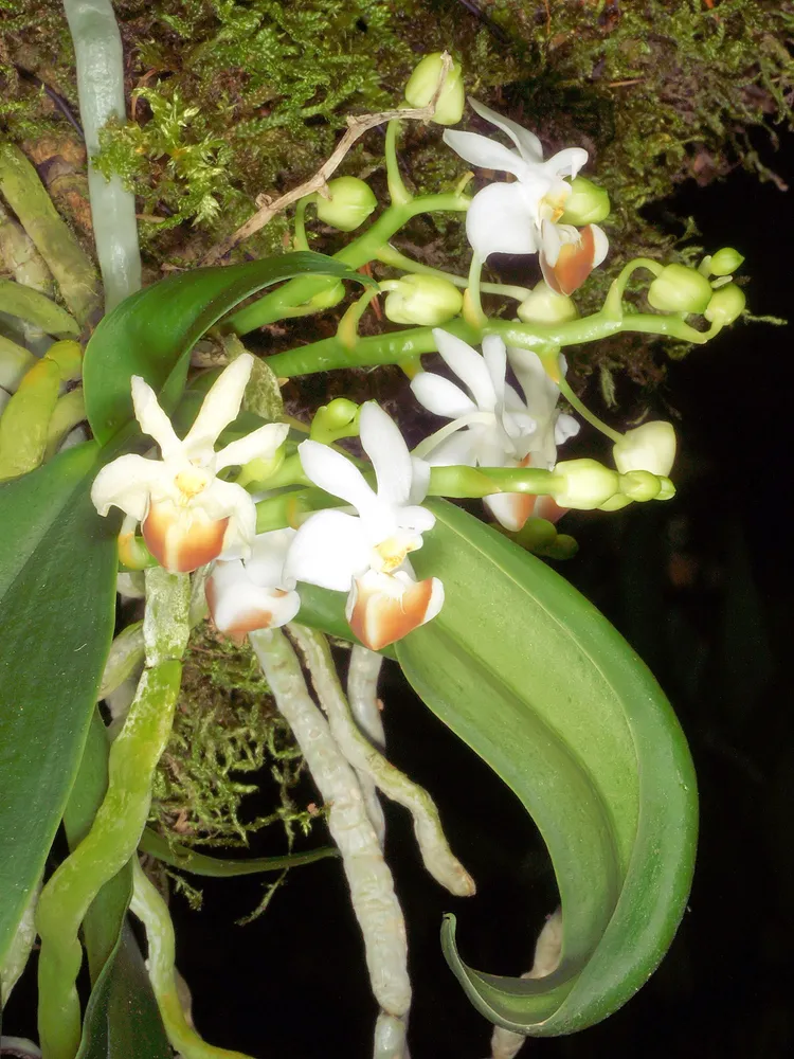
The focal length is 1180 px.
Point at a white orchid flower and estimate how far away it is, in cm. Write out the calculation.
Position in the image: (370, 533)
Opposite edges: (361, 408), (380, 647)
Span in the image = √((380 - 361)² + (647 - 408)²) = 240 px
Physical span ≈ 1.9 cm
Distance = focal length × physical span / span in the image = 1180 × 1.9 / 240 = 9.3 cm
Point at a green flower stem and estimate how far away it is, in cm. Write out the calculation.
Position in the image: (468, 334)
Opposite edges: (268, 359), (716, 324)
Span in the image = √((716 - 268)² + (359 - 324)²) = 449 px
Physical span ≈ 4.1 cm
Distance = focal length × physical span / span in the image = 1180 × 4.1 / 449 = 10.8 cm
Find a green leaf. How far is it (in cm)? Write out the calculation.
Position in the image: (561, 765)
Opposite edges: (468, 515), (629, 993)
Span in the image = √((629 - 468)² + (993 - 515)²) = 504 px
Physical span ≈ 4.4 cm
Distance = focal length × physical span / span in the image = 1180 × 4.4 / 504 = 10.3 cm
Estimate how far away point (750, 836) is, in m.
0.139
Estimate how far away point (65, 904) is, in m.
0.102
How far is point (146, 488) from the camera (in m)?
0.089
